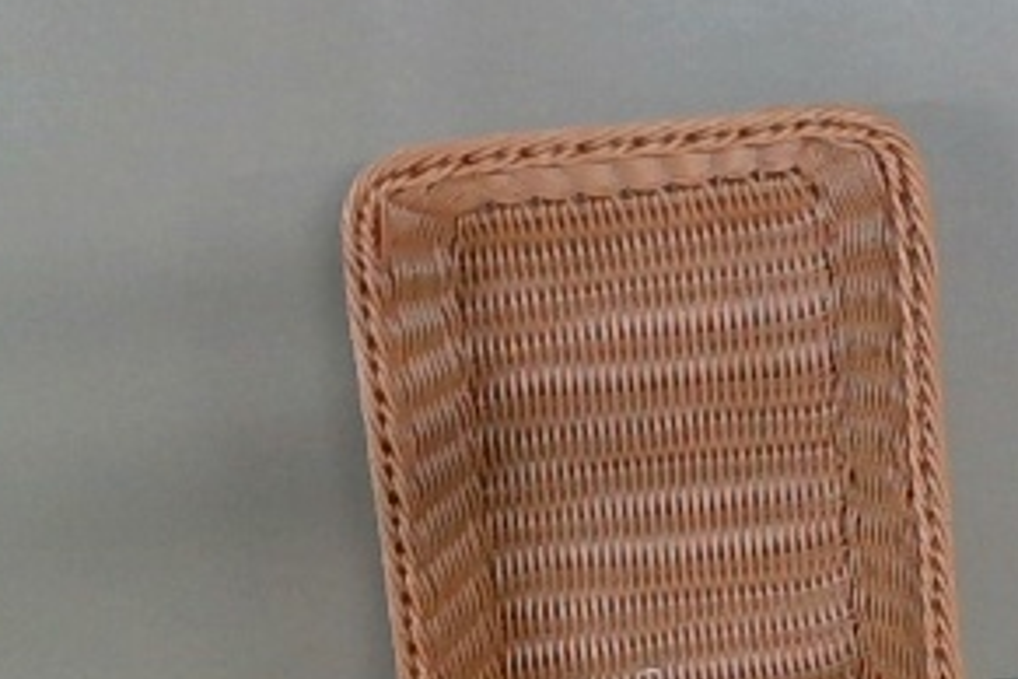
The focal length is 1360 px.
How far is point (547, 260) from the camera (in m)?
0.626
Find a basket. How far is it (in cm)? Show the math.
Position in the image: (648, 348)
Edge pixels: (384, 530), (941, 479)
Span in the image = sqrt((941 - 384)^2 + (530 - 479)^2) = 559 px
Real span ≈ 24.0 cm
Depth = focal length * real span / span in the image = 1360 * 24.0 / 559 = 58.4 cm
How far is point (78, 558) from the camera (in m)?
0.644
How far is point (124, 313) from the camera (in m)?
0.630
